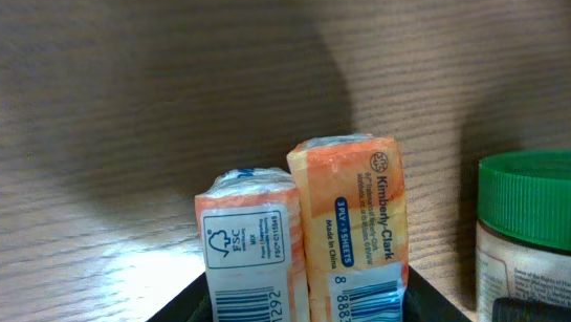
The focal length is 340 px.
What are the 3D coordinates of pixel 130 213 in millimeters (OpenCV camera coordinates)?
(-54, 18, 121)

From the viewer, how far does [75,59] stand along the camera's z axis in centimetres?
11.1

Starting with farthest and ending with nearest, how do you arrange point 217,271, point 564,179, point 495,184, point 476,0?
point 476,0, point 495,184, point 564,179, point 217,271

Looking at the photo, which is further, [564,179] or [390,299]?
[564,179]

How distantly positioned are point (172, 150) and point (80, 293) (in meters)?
0.06

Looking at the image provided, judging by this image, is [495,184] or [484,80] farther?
[484,80]

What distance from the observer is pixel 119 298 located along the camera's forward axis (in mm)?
125

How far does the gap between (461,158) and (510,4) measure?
0.236 ft

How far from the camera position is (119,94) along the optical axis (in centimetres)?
11.5

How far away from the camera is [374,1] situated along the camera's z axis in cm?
13.0

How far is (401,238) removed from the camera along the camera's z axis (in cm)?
7.3

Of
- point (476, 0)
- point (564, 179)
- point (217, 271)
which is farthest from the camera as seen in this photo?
point (476, 0)

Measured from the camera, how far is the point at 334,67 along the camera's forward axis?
0.13m

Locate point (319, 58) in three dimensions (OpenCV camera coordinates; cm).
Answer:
(1.3, -3.9, 12.8)

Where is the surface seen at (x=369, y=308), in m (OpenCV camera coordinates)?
(0.018, 0.032, 0.073)

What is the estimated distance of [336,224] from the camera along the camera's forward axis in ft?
0.24

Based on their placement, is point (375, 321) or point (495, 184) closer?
point (375, 321)

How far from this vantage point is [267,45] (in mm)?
123

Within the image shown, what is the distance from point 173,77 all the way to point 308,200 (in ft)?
0.24

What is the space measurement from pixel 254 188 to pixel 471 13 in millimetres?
130

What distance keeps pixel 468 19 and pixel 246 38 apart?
9.6 centimetres

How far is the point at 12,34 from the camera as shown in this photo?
10.7 centimetres
